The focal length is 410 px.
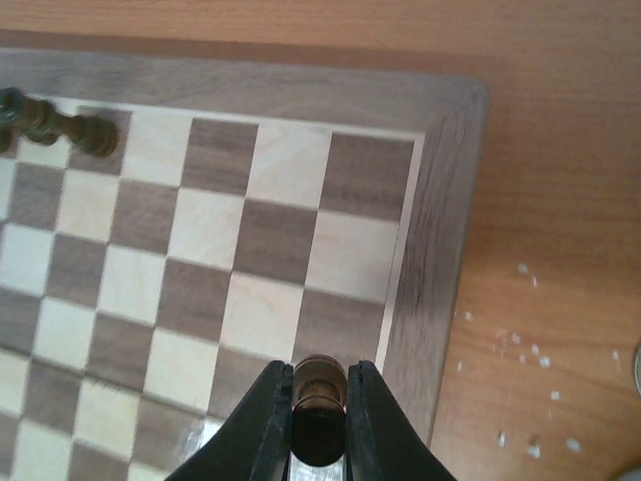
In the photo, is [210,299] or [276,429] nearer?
[276,429]

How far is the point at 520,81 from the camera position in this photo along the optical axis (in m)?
0.162

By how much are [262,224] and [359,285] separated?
0.045 meters

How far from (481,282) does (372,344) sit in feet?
0.172

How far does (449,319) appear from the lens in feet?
0.465

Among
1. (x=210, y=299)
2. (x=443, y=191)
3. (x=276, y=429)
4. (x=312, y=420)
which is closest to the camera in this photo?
(x=276, y=429)

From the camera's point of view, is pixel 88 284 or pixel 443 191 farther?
pixel 88 284

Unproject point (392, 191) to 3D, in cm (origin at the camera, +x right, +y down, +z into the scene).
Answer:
(2.6, -1.8, 14.8)

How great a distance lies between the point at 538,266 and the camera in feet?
0.518

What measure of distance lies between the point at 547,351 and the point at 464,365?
0.031 metres

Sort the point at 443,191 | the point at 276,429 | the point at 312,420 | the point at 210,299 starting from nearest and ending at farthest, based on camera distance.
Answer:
1. the point at 276,429
2. the point at 312,420
3. the point at 443,191
4. the point at 210,299

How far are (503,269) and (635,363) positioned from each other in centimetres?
5.6

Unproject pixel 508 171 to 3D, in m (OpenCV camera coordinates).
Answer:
(0.075, -0.027, 0.162)

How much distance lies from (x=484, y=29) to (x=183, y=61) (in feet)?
0.414

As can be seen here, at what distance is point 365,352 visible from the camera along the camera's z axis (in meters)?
0.148

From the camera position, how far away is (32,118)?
144 millimetres

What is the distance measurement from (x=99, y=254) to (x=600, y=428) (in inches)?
8.44

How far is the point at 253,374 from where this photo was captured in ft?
0.520

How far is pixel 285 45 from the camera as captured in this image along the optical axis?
18.7 cm

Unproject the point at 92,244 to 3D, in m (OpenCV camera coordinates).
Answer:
(-0.102, 0.002, 0.180)

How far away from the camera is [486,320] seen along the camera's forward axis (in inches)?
6.37

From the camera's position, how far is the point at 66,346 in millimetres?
182

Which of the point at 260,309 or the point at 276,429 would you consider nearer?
the point at 276,429
